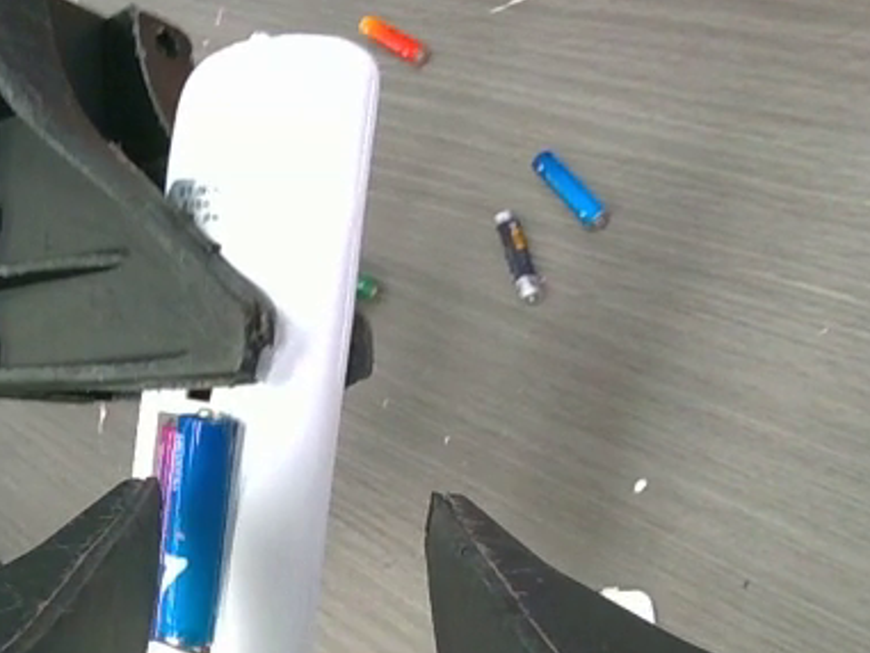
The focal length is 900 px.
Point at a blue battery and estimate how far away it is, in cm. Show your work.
Pixel: (195, 444)
Endpoints: (175, 644), (201, 415)
Apparent size = sqrt((201 - 175)^2 + (644 - 415)^2) = 230 px
Real size ≈ 4.2 cm
Depth = focal length * real size / apparent size = 900 * 4.2 / 230 = 16.4 cm
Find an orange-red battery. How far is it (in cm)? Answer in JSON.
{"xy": [387, 35], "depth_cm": 43.8}
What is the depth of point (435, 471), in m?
0.372
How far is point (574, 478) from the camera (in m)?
0.342
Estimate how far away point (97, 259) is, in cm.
17.1
